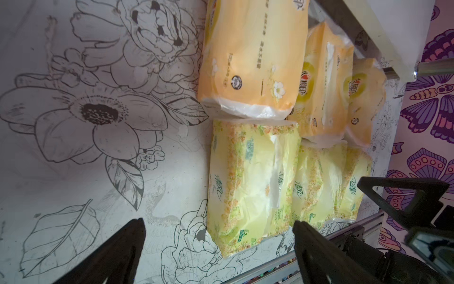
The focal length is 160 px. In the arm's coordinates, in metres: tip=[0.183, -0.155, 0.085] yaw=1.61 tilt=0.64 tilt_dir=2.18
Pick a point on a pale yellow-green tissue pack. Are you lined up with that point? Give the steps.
Pale yellow-green tissue pack: pixel (254, 147)
Spot straight below the gripper: (179, 182)
Gap right in the picture: about 0.057 m
Gap up in the picture: about 0.035 m
Picture right, in the arm's axes = (cos(yaw), sin(yaw)) = (cos(1.61), sin(1.61)) = (-0.039, 0.999)
Picture up, in the arm's axes = (-sin(yaw), cos(yaw)) = (-0.999, -0.039)
Move = gap right * picture right + gap up * picture up = 0.057 * (-0.039, 0.999) + 0.035 * (-0.999, -0.039) = (-0.037, 0.056) m
Target = tip + move = (0.183, -0.155) + (-0.037, 0.056) = (0.146, -0.099) m
Distance to move = sqrt((-0.037)^2 + 0.056^2) = 0.067 m
Lined up (within 0.02 m)? 0.067 >= 0.02, so no
